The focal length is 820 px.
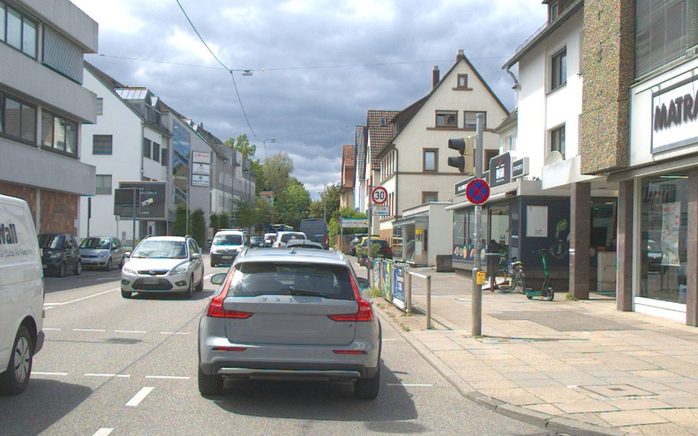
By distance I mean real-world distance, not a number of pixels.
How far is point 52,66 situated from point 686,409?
119ft

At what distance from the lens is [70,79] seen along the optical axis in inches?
1606

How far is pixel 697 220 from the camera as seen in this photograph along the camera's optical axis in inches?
585

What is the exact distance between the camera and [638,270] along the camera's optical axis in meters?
18.0

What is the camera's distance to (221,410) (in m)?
7.50

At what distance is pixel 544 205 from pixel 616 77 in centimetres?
769

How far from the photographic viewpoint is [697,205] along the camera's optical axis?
48.8 ft

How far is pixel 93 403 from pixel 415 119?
1993 inches

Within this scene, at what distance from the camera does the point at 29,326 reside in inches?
319

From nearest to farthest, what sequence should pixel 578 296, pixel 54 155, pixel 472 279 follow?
pixel 578 296 < pixel 472 279 < pixel 54 155

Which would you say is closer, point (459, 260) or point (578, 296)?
point (578, 296)

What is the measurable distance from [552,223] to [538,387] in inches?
642

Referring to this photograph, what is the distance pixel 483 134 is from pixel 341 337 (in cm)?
5118

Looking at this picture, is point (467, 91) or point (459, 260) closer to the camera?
point (459, 260)

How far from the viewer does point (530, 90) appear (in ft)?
113

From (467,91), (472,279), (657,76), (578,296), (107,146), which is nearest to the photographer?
(657,76)

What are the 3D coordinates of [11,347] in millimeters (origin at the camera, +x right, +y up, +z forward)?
(-3163, -1156, 7601)

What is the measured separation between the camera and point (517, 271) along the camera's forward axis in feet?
78.4

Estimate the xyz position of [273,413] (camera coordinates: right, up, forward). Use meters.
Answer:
(-0.69, -1.70, 7.47)

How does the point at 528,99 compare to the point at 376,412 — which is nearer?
the point at 376,412

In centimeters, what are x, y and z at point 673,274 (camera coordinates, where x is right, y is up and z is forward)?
(716, -119, 1845)

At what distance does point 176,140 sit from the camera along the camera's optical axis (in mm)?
79101

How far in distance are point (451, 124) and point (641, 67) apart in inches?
1607
